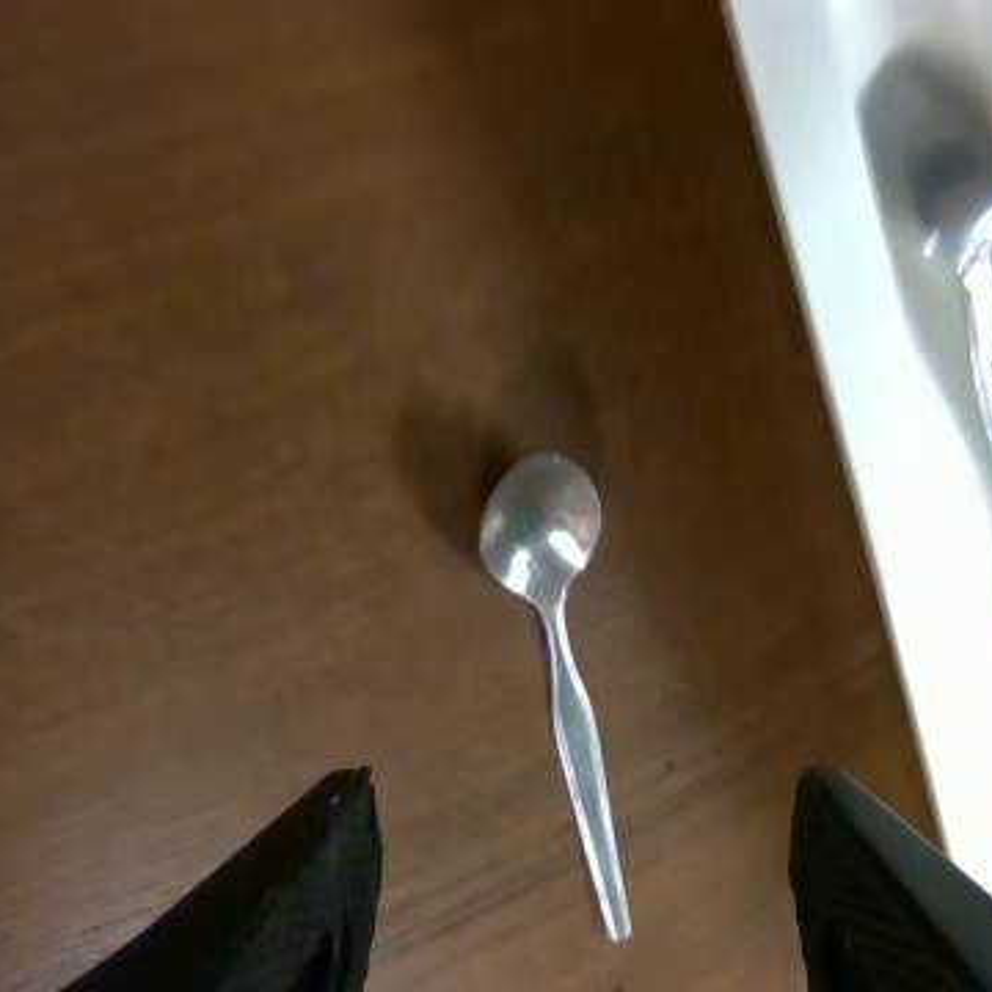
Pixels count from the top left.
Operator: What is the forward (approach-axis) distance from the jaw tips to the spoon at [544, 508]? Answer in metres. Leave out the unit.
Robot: 0.103
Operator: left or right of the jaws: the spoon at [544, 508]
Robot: left
